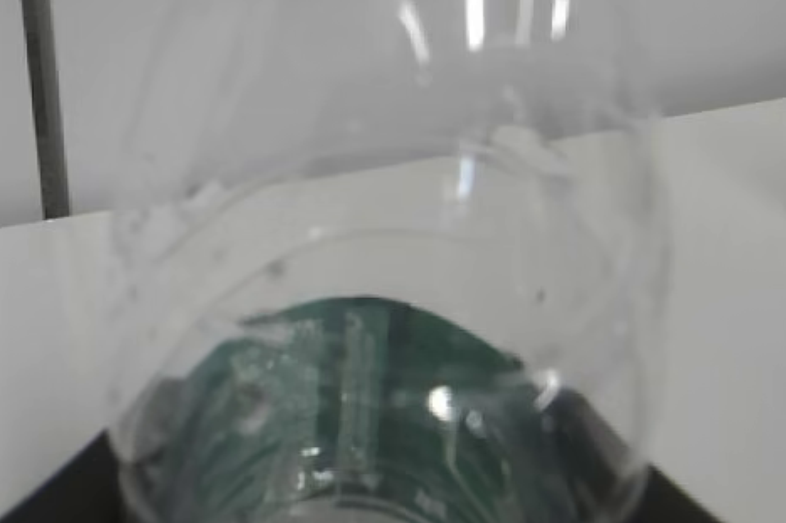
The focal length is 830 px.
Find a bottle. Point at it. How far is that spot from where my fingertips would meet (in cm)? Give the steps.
Where the fingertips would meet: pixel (367, 422), depth ≈ 12.0 cm
Bottle: pixel (387, 249), depth ≈ 29.0 cm
Ahead = object depth - fingertip depth = 29.0 - 12.0 = 17.0 cm
Right of the fingertips ≈ 1.0 cm
Down from the fingertips ≈ -1.6 cm
Total distance = sqrt(ahead^2 + right^2 + down^2) = sqrt(17.0^2 + 1.0^2 + (-1.6)^2) = 17.1 cm
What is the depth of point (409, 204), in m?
0.316
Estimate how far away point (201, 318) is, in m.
0.249
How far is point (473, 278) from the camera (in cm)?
28.0
